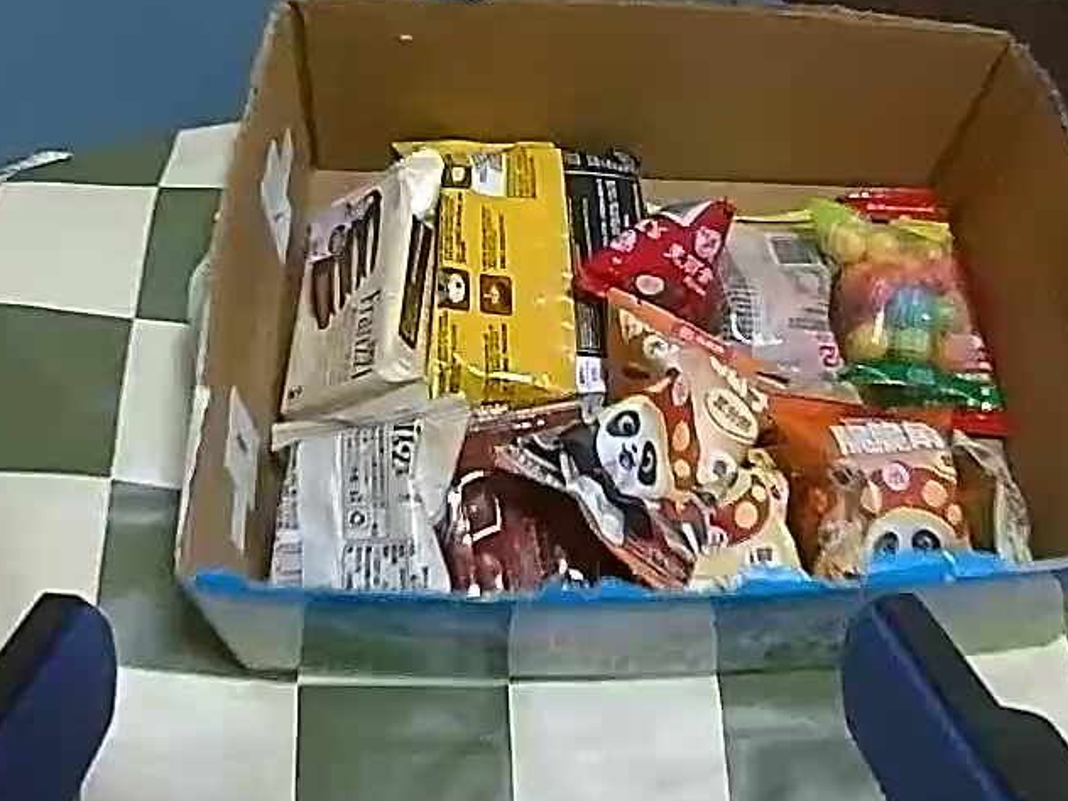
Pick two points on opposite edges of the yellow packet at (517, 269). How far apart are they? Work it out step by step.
Actual size ≈ 5.9 cm
Endpoints: (435, 276), (570, 265)
Size in pixels = sqrt((570 - 435)^2 + (276 - 265)^2) = 135 px
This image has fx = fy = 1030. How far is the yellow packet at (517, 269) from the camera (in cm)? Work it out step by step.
Distance from the camera = focal length * actual size / size in pixels = 1030 * 5.9 / 135 = 45.0 cm
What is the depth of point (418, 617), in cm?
31.2
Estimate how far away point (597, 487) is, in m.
0.371
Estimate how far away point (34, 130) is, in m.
1.031
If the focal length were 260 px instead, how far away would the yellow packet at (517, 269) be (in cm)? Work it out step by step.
Distance from the camera = focal length * actual size / size in pixels = 260 * 5.9 / 135 = 11.4 cm
